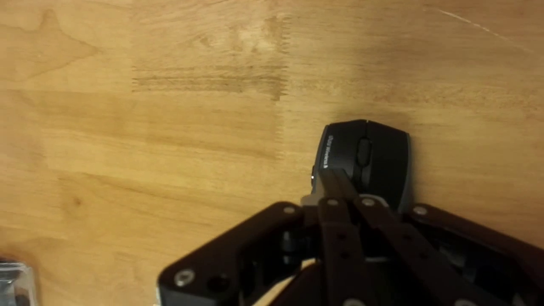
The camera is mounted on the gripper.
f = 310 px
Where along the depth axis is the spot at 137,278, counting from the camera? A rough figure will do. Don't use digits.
twelve inches
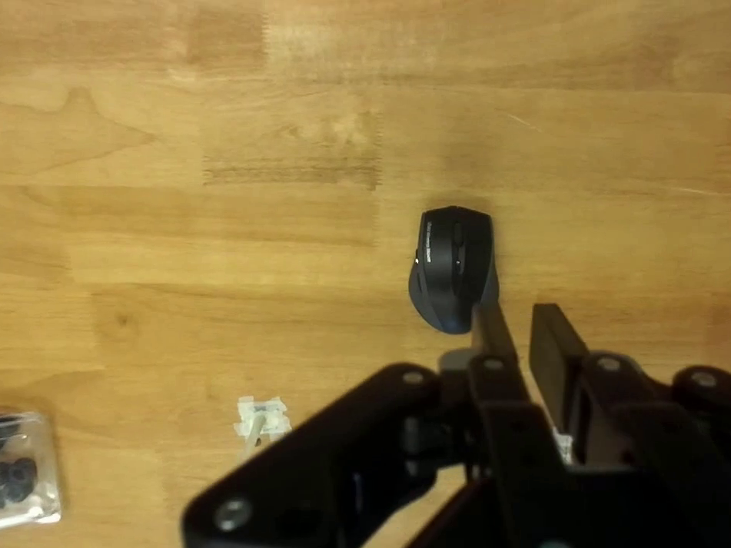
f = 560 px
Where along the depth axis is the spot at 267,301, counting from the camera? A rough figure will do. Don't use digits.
nineteen inches
